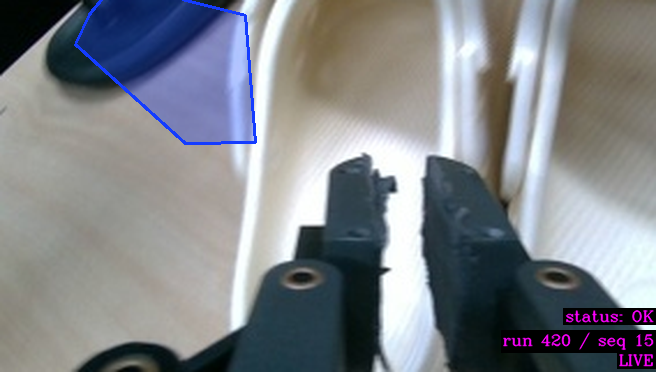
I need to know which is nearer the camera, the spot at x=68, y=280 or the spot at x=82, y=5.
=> Closer: the spot at x=68, y=280
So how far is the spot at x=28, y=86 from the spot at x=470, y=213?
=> Roughly 16.5 inches in a straight line.
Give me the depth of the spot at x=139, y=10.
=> 14.4 inches or so.
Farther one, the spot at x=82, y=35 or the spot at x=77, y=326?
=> The spot at x=82, y=35, I'd say.
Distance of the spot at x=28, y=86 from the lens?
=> It's roughly 15.8 inches from the lens.
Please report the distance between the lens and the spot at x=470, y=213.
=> 3.1 inches or so.
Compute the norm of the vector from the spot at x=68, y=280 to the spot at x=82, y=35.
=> My estimate is 7.6 inches.
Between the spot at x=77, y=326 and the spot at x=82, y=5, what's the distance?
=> About 10.1 inches apart.
